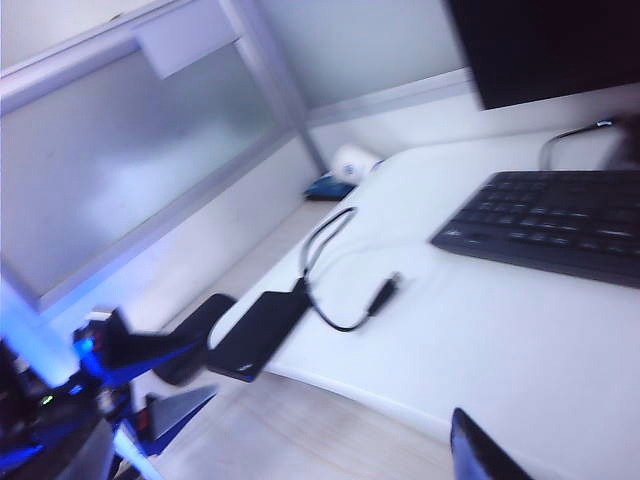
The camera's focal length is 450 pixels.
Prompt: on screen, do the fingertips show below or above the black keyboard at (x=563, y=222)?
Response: below

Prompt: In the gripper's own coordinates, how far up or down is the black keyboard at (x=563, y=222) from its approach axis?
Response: down: 12.0 centimetres

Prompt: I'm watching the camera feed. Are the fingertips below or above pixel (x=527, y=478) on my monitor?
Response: above

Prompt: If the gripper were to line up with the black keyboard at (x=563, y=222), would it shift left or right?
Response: right

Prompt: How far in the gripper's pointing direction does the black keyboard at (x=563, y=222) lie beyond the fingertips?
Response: 29.9 centimetres

